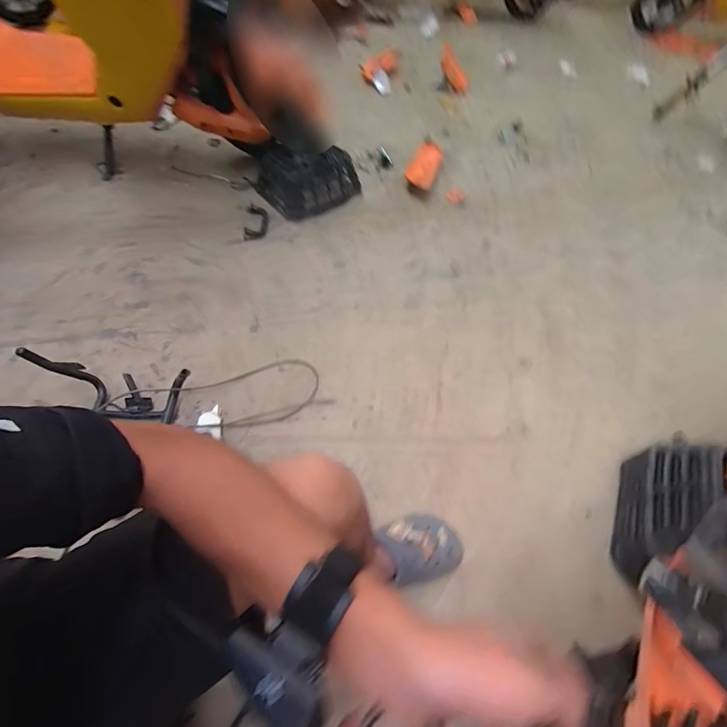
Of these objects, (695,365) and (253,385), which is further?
(695,365)

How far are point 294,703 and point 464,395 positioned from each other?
79.2 cm

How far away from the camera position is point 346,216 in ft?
3.936

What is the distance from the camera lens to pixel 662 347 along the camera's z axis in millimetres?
1059

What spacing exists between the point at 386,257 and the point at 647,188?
3.976 ft

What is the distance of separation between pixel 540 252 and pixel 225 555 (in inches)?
50.45

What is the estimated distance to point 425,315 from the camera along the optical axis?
105.5cm

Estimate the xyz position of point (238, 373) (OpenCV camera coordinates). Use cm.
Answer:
(-29.9, 2.5, 90.1)

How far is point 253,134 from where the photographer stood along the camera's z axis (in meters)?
1.117

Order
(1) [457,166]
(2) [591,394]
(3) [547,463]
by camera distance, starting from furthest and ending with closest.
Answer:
(1) [457,166], (2) [591,394], (3) [547,463]

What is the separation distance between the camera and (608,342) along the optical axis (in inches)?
41.75

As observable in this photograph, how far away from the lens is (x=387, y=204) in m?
1.295

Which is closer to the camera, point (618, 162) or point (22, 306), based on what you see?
point (22, 306)

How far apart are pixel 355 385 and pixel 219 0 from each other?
96.7cm

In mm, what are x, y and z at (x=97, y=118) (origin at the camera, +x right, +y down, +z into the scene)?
(-735, -678, 1036)

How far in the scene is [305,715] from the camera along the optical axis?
0.205m

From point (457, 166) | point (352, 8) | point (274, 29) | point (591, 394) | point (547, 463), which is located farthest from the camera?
point (352, 8)

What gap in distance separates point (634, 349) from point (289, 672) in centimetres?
117.9

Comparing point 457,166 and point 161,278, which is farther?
point 457,166

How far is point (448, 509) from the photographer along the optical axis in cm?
78.7

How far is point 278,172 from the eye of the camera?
3.576ft

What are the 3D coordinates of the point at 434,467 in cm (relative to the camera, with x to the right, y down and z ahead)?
(15.8, 23.1, 83.6)

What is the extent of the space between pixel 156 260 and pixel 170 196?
10.51 inches
